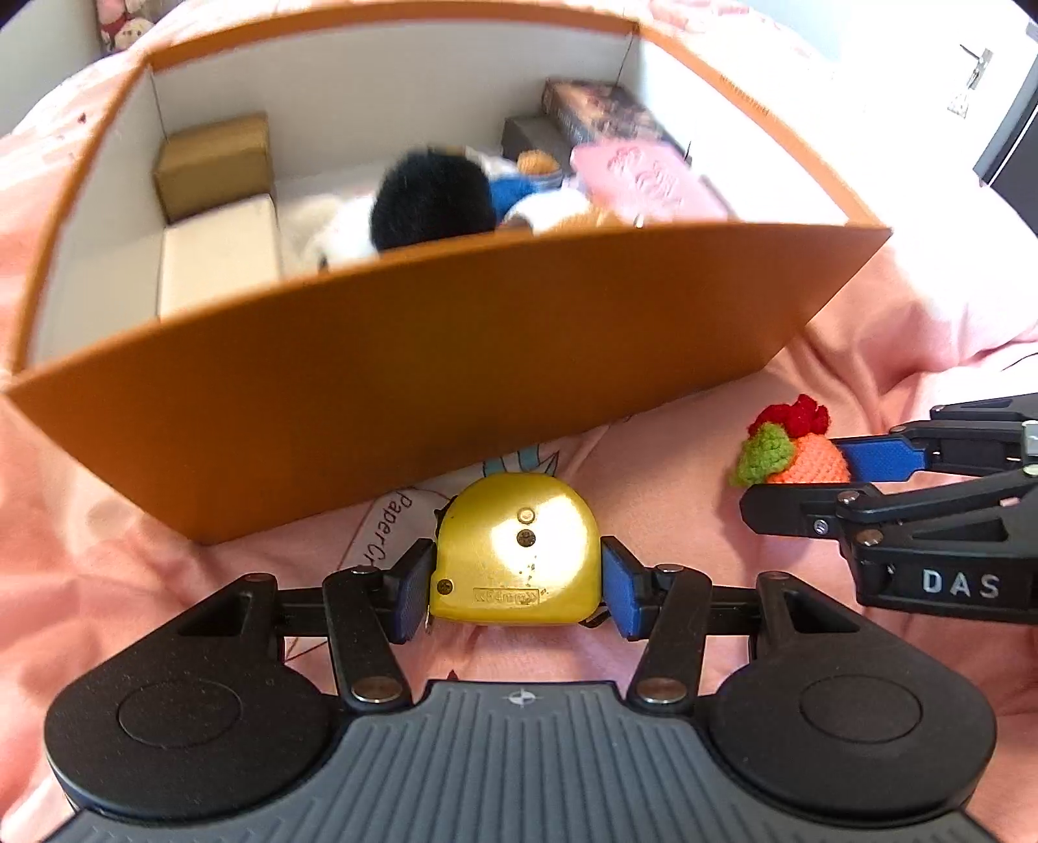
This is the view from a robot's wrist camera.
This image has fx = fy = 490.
Measured from the camera, the closer of the cream block and the fruit is the fruit.
The printed paper appears at a camera distance of 17.8cm.
A grasp on the yellow tape measure requires a jaw opening of about 4.9cm.
From the viewpoint of this photo, the orange box is 11.7cm away.
